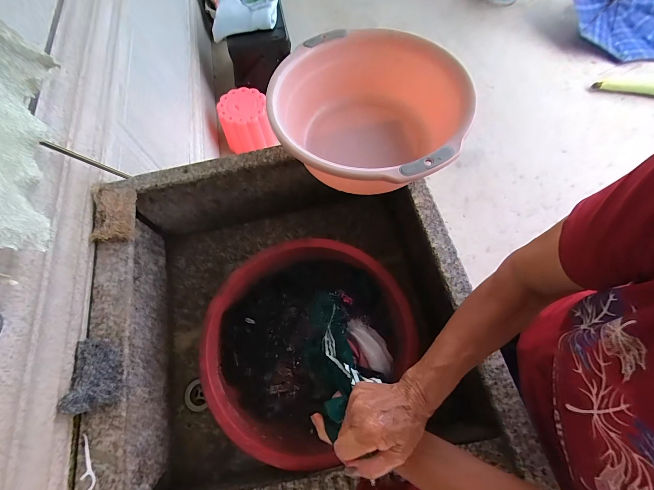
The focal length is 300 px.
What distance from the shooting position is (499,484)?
0.941 feet

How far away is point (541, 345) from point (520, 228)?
1.115 metres

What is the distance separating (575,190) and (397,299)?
1.420m

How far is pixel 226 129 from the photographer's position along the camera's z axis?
133.9 cm

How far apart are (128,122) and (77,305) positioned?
46.5 centimetres

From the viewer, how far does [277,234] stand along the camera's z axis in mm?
740

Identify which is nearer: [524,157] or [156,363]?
[156,363]

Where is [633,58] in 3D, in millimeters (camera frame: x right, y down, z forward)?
(1902, -1158, 1855)

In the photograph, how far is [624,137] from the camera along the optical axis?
1.552 meters

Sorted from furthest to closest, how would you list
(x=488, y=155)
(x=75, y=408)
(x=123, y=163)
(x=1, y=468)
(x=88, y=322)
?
(x=488, y=155) → (x=123, y=163) → (x=88, y=322) → (x=75, y=408) → (x=1, y=468)

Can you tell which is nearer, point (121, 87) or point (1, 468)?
point (1, 468)

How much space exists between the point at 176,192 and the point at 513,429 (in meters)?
0.677

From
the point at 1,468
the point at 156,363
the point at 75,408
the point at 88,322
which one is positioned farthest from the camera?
the point at 156,363

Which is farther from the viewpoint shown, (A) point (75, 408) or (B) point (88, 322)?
(B) point (88, 322)

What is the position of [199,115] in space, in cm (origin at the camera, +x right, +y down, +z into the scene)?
(-50.8, -51.7, 120.2)

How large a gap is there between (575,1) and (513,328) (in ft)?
8.783

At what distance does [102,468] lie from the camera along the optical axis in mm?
397

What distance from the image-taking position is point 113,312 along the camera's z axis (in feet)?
1.565

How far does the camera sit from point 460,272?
469 millimetres

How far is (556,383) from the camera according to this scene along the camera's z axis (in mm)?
315

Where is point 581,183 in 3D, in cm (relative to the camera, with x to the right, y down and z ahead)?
(122.5, -29.5, 144.4)

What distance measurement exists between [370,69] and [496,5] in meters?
2.295

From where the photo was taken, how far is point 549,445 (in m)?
0.397
